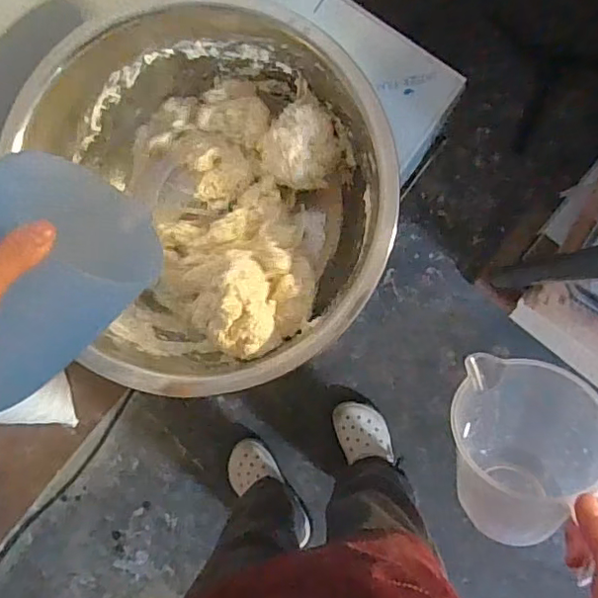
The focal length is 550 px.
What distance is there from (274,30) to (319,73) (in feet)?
0.20

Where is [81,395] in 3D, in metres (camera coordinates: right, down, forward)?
(-0.512, 0.228, 1.331)

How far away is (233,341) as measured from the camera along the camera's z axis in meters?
0.55

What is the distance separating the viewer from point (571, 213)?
0.99 meters

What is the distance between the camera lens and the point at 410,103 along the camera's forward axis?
69.2 cm

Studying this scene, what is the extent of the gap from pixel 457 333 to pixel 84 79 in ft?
3.18

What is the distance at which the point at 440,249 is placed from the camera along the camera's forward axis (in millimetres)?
1284

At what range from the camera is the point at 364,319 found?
51.95 inches

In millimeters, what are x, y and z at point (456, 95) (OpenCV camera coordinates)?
(199, -257, 684)

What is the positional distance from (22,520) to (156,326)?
1.00 meters

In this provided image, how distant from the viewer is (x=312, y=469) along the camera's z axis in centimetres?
132.4

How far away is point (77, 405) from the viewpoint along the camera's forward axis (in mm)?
1337

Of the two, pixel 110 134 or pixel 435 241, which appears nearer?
pixel 110 134

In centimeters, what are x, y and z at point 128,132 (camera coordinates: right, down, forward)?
(-20.7, -20.1, 67.1)

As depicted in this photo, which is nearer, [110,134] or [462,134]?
[110,134]

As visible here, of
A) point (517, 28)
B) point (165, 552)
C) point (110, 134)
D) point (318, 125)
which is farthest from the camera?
point (165, 552)

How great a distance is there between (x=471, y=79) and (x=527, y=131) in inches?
7.23

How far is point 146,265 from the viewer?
17.76 inches

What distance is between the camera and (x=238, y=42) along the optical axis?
1.933 feet

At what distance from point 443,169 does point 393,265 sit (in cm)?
25.1

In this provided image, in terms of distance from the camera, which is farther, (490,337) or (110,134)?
(490,337)

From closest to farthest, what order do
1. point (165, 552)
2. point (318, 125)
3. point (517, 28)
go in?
point (318, 125), point (517, 28), point (165, 552)

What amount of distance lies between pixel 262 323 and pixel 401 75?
380 mm
